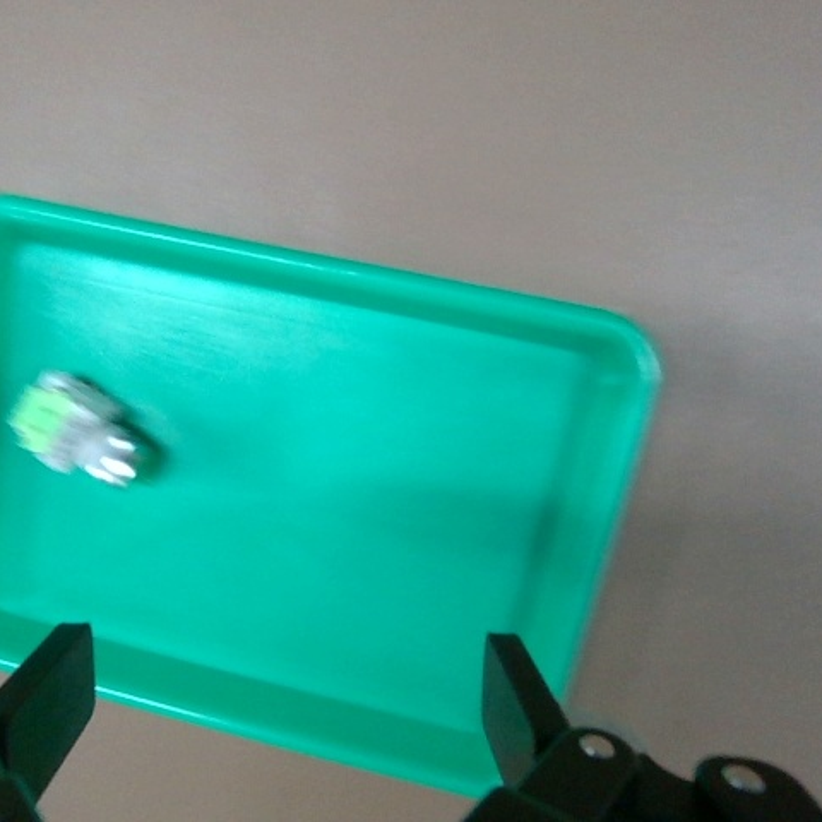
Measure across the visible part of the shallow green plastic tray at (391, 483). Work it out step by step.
Physical span ≈ 24.9 cm
Edges: (224, 729), (316, 256)
Span in pixels = √((316 - 224)² + (729 - 256)²) = 482 px
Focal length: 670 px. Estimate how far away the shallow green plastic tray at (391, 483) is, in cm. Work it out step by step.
Depth = focal length × physical span / span in pixels = 670 × 24.9 / 482 = 34.6 cm
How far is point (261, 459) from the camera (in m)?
0.345
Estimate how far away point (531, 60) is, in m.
0.292
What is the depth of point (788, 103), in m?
0.283
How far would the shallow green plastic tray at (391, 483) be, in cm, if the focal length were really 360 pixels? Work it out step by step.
Depth = focal length × physical span / span in pixels = 360 × 24.9 / 482 = 18.6 cm
